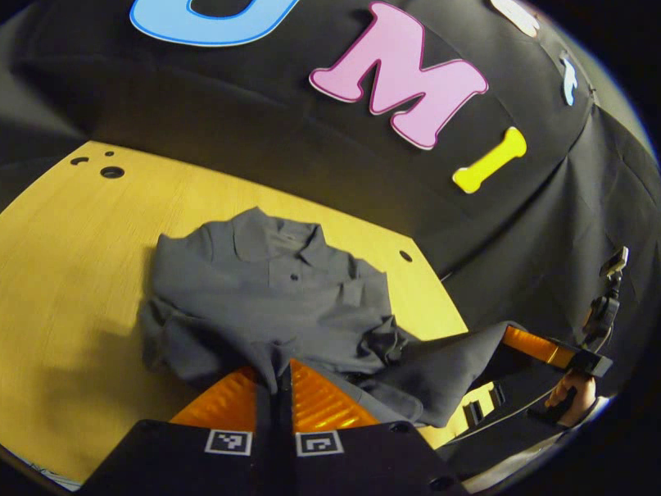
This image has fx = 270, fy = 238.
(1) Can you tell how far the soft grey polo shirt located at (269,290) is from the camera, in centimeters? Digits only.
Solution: 40.6
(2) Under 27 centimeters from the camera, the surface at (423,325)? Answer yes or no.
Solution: No.
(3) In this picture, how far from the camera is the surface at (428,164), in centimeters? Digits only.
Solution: 63.6
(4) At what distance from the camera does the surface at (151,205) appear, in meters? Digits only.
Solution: 0.399
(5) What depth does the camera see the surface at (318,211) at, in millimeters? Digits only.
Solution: 697
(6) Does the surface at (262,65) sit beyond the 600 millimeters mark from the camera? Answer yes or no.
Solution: No.
